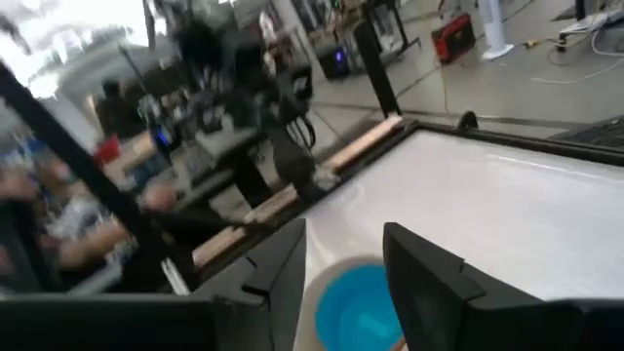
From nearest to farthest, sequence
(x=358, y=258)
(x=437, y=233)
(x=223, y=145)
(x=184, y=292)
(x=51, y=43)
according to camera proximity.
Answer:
(x=358, y=258), (x=437, y=233), (x=184, y=292), (x=223, y=145), (x=51, y=43)

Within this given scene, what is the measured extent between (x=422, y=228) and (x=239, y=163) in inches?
30.04

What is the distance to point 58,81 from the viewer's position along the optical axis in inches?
139.33

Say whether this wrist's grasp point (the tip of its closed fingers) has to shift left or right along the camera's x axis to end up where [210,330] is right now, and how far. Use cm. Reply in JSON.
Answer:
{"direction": "left", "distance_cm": 2.3}

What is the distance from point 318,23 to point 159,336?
4.435 metres

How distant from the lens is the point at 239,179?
1.166m

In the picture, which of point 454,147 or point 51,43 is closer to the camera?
point 454,147

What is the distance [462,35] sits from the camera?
348.3 cm

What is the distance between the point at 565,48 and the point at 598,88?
0.888 m

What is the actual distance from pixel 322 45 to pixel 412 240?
4.395 m

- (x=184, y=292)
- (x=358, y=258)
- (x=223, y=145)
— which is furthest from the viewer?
(x=223, y=145)

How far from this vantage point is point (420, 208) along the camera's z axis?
0.626 metres

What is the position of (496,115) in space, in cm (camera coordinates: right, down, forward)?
(130.0, -43.3, 221.1)

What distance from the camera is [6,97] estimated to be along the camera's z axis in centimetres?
56.3

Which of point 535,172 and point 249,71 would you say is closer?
point 249,71

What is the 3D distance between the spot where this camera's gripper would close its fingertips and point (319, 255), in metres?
0.549

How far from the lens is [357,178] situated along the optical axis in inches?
33.26

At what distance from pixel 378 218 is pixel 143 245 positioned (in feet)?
1.713

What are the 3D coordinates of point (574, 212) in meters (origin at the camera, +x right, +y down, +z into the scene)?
(0.385, 0.052, 0.459)

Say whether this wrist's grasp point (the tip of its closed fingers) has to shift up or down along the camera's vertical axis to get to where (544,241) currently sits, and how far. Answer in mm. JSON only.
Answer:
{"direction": "down", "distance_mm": 73}

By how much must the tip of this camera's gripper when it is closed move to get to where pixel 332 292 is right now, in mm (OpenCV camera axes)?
(17, 136, 311)

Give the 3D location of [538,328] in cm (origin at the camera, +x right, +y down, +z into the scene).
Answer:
(2.8, 1.9, 3.9)

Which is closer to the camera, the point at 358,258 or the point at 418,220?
the point at 358,258

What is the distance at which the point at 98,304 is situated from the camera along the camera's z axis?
0.036 metres

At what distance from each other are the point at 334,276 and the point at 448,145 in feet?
1.639

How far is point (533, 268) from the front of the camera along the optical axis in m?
0.415

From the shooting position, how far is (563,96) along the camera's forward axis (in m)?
2.055
